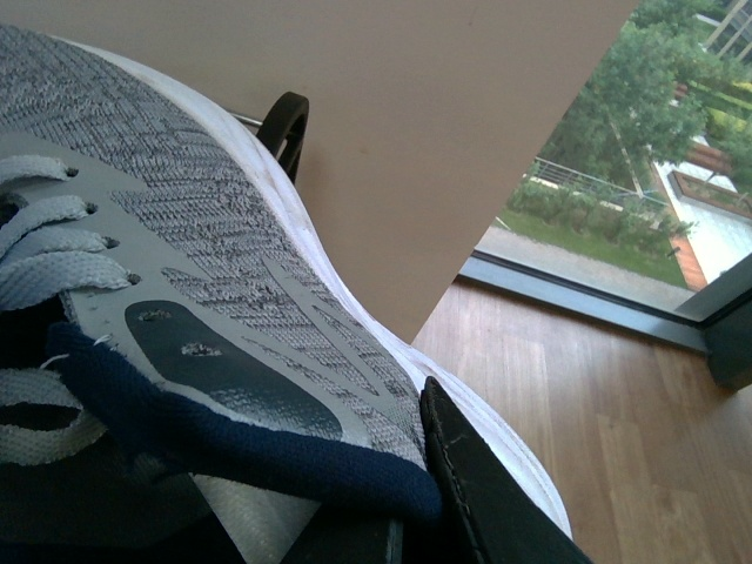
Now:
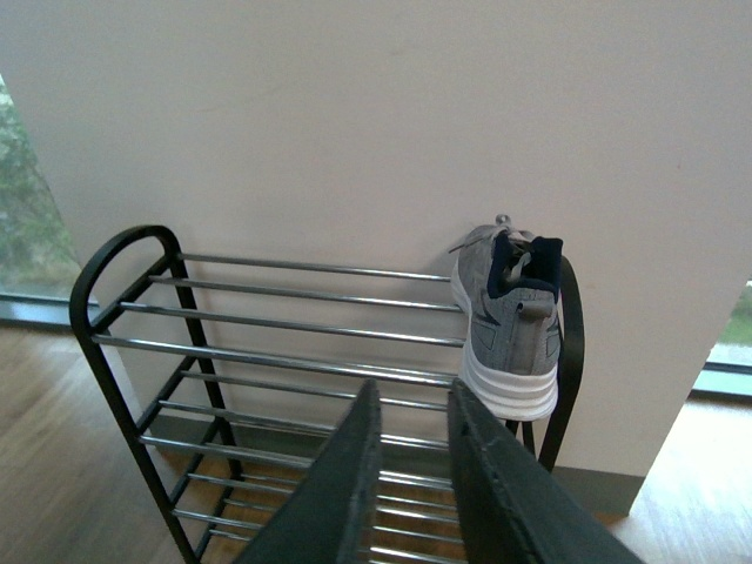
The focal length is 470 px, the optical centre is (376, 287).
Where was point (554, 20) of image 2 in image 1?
out of view
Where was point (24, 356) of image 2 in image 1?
out of view
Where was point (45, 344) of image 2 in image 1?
out of view
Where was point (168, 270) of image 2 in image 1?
out of view
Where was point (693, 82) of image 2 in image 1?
out of view
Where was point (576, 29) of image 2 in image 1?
out of view
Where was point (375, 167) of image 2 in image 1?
out of view
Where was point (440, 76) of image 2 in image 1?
out of view
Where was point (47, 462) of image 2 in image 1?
out of view
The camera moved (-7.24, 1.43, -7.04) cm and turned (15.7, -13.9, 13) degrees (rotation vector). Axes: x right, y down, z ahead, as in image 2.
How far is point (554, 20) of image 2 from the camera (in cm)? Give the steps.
Match in image 1: out of view, so can't triangulate
Depth by eye ~ 42.7 cm
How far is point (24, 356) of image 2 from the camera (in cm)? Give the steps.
Match in image 1: out of view, so can't triangulate
Depth by eye ~ 133.7 cm
